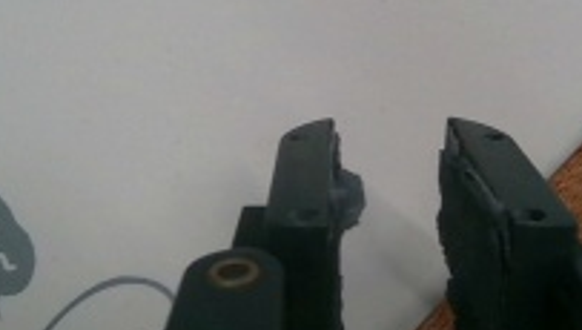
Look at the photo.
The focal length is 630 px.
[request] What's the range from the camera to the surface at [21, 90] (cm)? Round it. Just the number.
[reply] 15
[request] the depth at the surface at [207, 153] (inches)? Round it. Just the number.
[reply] 6
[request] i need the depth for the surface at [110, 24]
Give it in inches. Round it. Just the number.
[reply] 6
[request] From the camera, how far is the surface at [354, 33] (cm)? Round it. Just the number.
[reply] 15
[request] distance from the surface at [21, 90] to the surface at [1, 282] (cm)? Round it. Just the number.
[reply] 5
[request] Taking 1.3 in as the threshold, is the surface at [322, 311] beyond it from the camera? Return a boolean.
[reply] true
